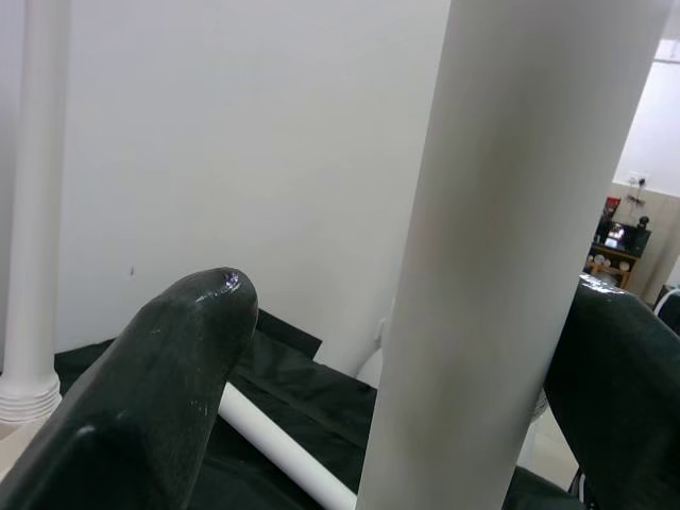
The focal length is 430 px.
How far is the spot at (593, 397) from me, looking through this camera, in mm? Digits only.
72
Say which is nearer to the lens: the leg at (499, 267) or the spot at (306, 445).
leg at (499, 267)
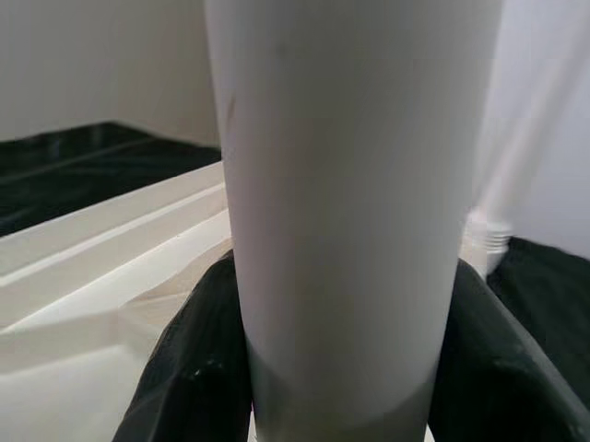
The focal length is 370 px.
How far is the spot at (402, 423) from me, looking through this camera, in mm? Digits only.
61
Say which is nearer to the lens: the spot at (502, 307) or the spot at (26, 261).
spot at (502, 307)
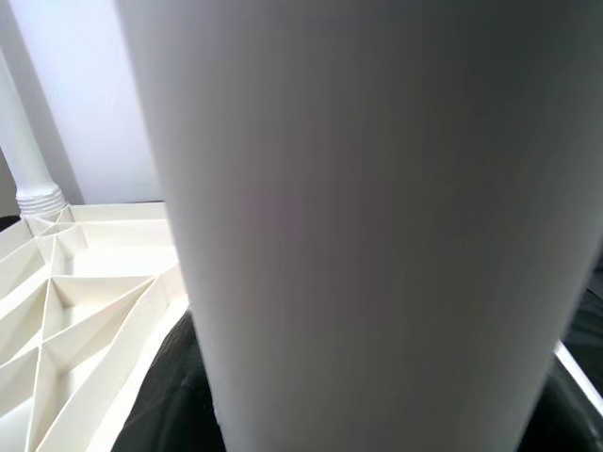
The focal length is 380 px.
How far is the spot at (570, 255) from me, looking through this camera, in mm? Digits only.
53
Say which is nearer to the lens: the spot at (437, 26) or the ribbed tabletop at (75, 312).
spot at (437, 26)
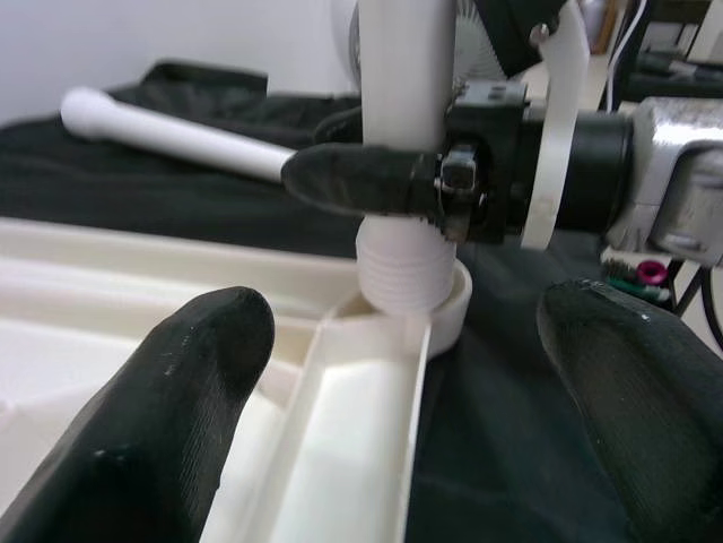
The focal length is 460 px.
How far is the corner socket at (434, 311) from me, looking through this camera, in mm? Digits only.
221
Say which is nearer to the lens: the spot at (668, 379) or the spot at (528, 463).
spot at (668, 379)
